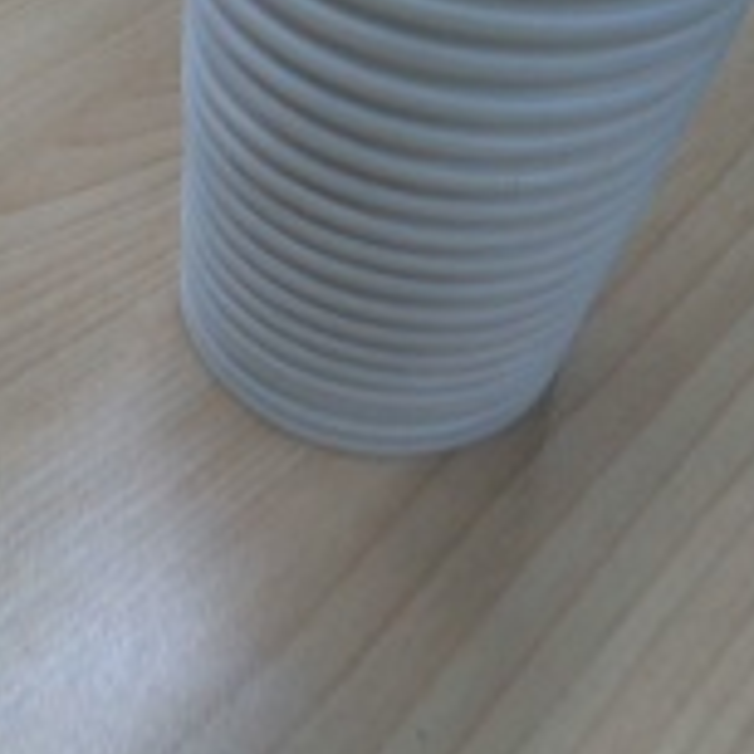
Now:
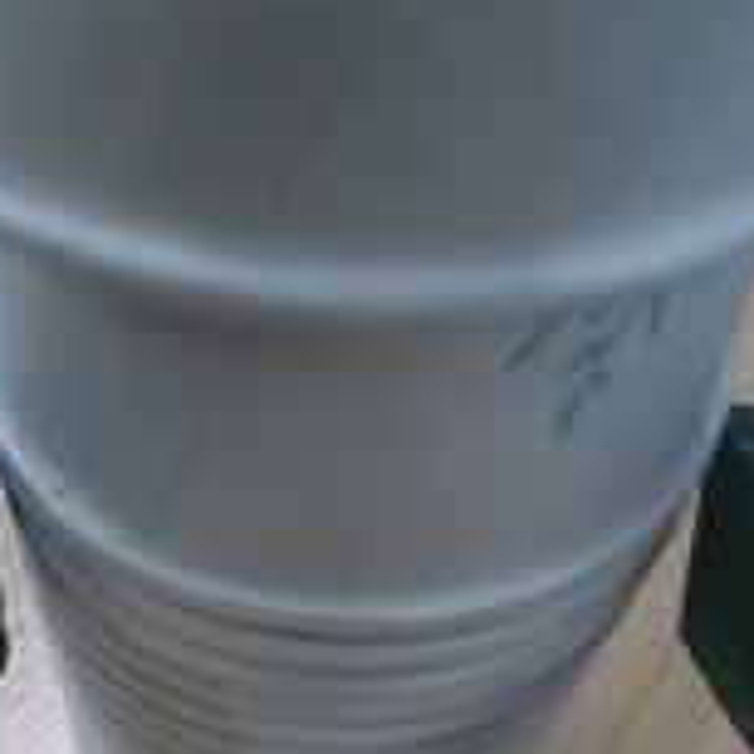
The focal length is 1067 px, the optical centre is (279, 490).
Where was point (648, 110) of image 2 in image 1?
out of view
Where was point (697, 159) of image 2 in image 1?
out of view
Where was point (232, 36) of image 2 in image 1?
out of view
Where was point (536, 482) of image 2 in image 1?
out of view
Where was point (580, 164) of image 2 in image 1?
out of view
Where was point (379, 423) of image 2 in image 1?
out of view
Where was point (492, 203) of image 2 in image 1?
out of view
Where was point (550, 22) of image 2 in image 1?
out of view
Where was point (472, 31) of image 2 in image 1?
out of view
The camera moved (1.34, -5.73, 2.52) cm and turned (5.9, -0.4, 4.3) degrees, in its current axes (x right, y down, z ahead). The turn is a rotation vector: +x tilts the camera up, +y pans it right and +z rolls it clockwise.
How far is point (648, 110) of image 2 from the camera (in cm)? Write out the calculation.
Same point in image 1: out of view, so can't triangulate
Depth by eye ≈ 4.8 cm
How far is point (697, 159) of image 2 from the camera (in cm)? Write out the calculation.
Same point in image 1: out of view, so can't triangulate
Depth by eye ≈ 5.1 cm
